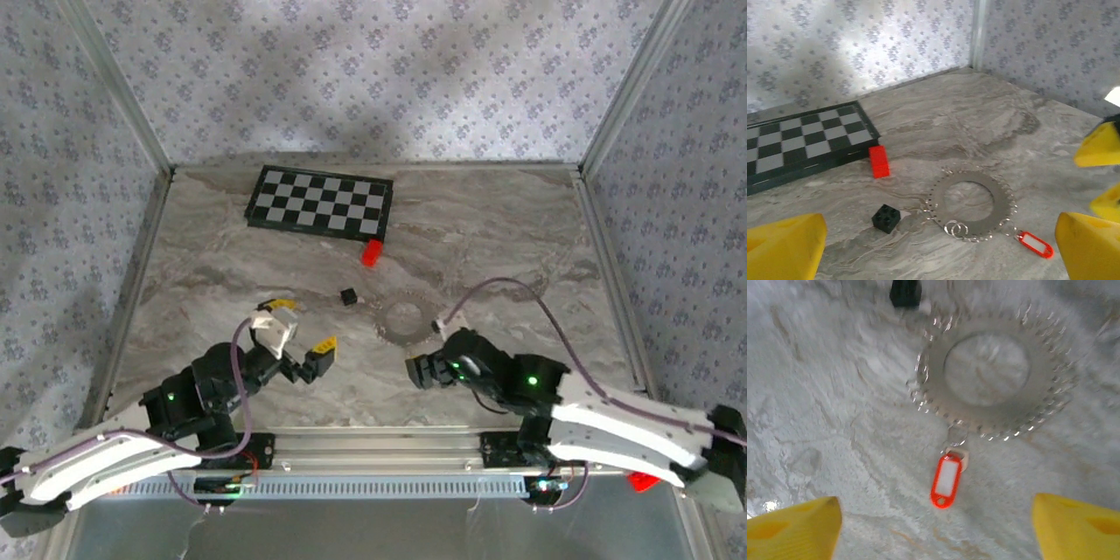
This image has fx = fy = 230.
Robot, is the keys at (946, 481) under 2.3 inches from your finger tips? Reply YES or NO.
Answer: NO
